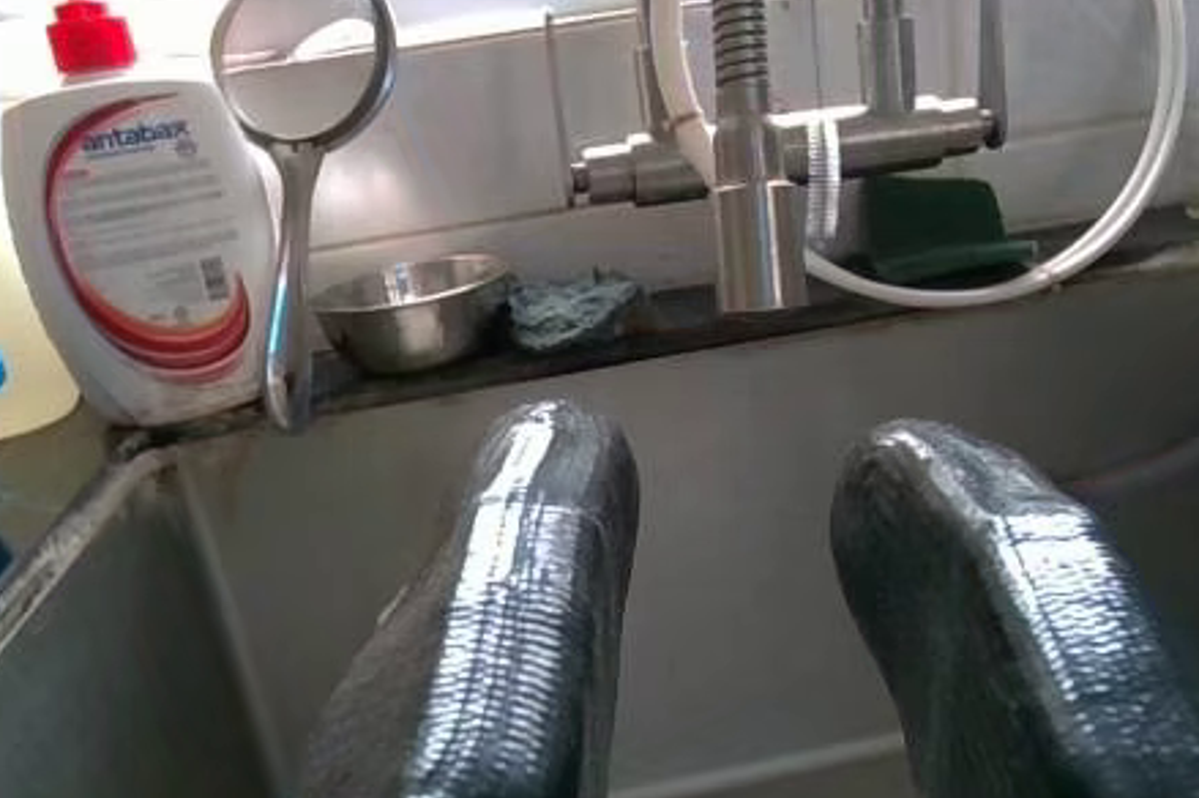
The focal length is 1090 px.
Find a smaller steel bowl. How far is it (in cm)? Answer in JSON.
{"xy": [405, 318], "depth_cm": 43.8}
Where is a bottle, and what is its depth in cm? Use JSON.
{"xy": [132, 187], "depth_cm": 40.5}
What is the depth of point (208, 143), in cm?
41.6
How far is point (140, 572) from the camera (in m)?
0.387
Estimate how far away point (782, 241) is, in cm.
27.2
